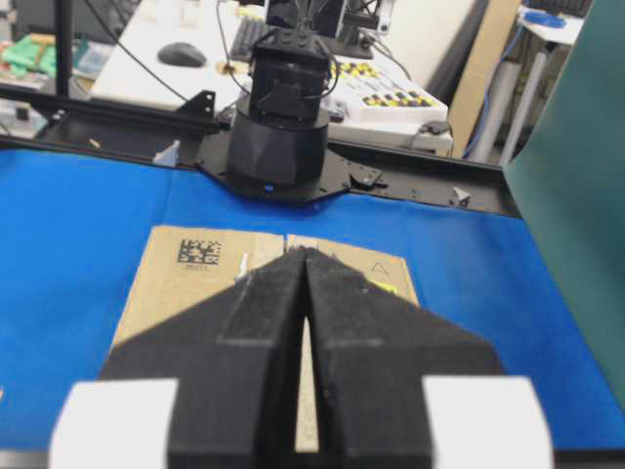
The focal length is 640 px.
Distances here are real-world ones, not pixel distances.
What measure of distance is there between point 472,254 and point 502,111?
240.7 centimetres

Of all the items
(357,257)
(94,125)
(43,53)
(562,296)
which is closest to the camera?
(357,257)

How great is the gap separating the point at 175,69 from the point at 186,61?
5.5 cm

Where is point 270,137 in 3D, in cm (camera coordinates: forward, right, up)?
(75.8, -4.7, 12.6)

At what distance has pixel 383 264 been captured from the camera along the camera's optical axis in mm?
514

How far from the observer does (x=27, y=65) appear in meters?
2.580

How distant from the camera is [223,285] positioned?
44.4 centimetres

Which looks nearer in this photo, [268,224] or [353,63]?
[268,224]

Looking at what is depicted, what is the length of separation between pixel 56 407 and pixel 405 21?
8.650ft

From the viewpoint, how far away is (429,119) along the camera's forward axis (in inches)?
49.88

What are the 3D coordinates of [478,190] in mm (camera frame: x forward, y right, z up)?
(944, 252, 79)

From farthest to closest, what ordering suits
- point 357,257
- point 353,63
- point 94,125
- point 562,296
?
point 353,63 → point 94,125 → point 562,296 → point 357,257

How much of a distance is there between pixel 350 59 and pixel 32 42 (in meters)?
1.892

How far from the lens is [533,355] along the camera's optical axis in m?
0.630

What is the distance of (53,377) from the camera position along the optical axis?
489 mm

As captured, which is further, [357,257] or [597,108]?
[597,108]

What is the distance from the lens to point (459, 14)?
2.798 meters

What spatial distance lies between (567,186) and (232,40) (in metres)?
0.999

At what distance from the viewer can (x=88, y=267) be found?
611mm

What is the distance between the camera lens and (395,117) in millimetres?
1240

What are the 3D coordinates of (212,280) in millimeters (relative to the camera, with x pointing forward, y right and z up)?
(447, -68, -27)

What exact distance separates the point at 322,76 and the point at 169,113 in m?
0.307

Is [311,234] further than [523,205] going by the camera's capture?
No
